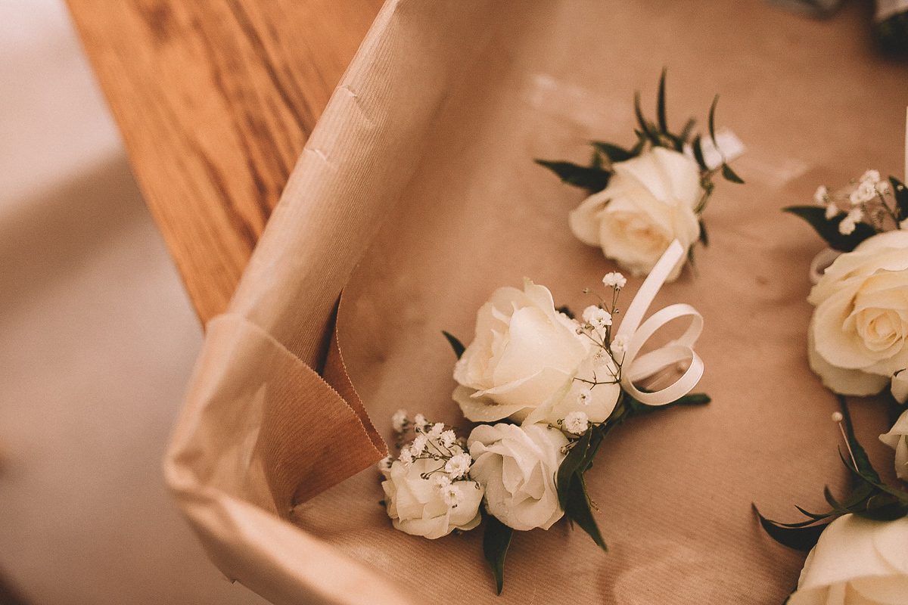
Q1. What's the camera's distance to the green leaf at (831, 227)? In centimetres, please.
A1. 30.4 cm.

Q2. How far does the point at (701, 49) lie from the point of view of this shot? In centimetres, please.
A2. 36.5 cm.

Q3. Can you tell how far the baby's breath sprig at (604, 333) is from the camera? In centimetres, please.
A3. 24.3 cm.

